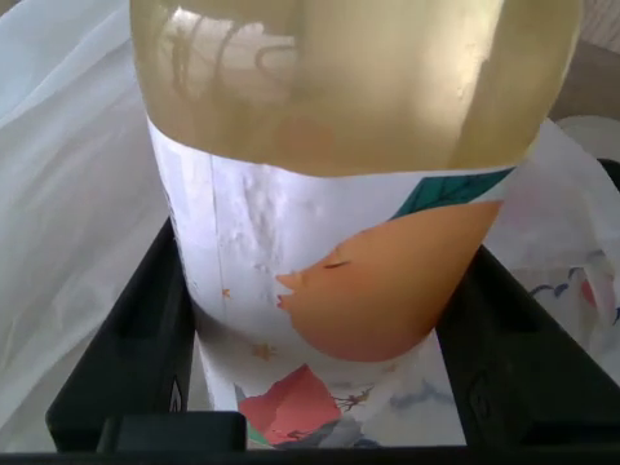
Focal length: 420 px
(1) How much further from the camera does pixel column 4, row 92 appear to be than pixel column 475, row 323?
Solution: 6.1 cm
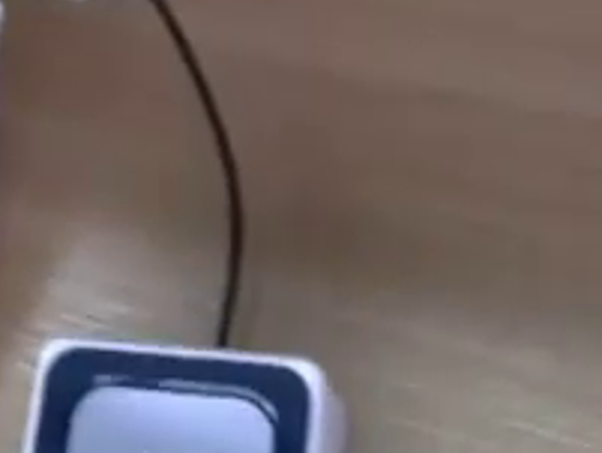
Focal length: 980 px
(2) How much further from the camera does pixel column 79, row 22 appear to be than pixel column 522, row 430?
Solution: 9.8 cm
